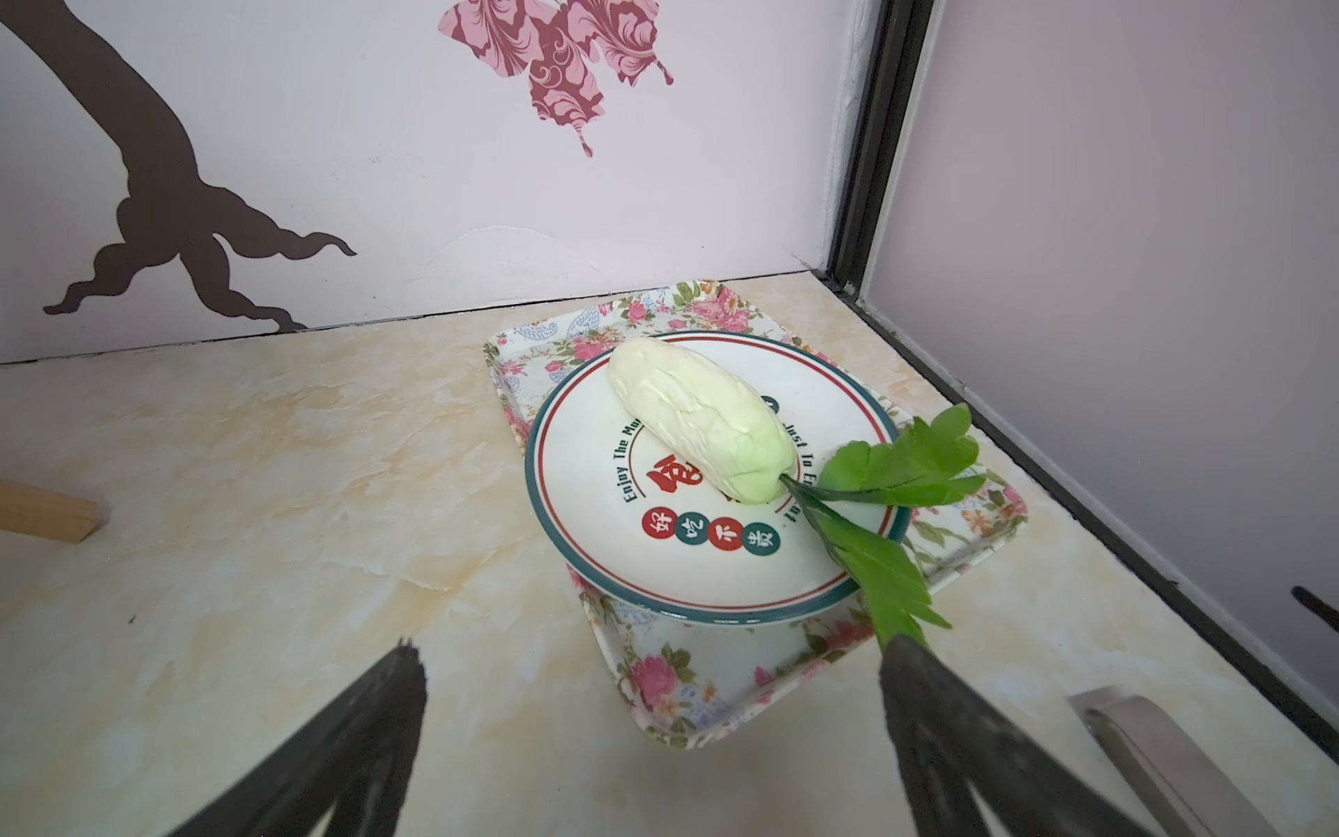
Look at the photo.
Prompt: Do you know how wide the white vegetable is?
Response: The physical width of the white vegetable comes out to 2.0 inches.

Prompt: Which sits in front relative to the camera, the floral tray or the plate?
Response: Measured from the camera, the closer of the floral tray and the plate is the floral tray.

